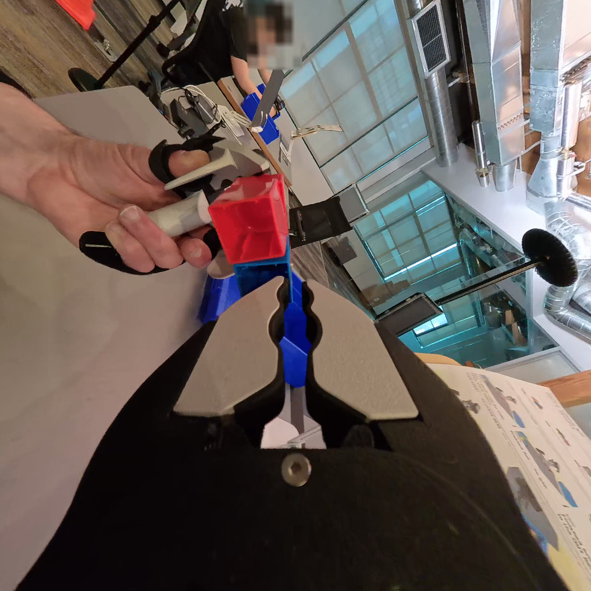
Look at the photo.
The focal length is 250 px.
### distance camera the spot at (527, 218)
I'd say 299.3 cm.

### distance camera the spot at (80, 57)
I'd say 161.3 cm.

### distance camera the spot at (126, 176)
I'd say 19.2 cm.

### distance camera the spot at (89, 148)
I'd say 19.1 cm.

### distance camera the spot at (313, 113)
I'd say 442.6 cm.

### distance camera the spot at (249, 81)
I'd say 175.1 cm.

